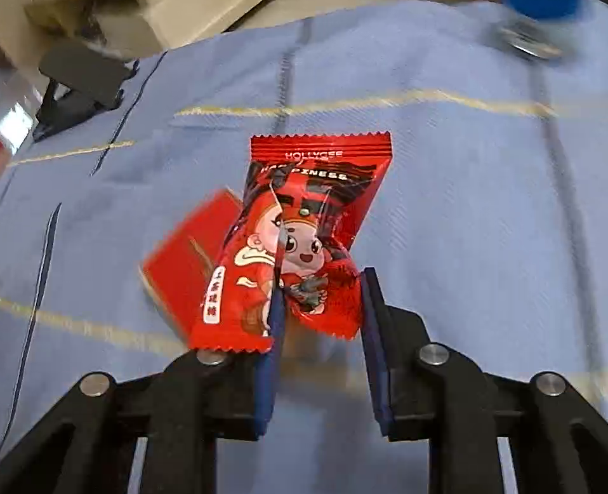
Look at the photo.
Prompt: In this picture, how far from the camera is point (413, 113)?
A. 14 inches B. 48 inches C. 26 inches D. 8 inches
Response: D

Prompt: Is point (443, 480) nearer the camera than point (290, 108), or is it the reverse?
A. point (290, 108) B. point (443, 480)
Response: B

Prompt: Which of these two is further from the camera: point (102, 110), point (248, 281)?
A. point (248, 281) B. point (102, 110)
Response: B

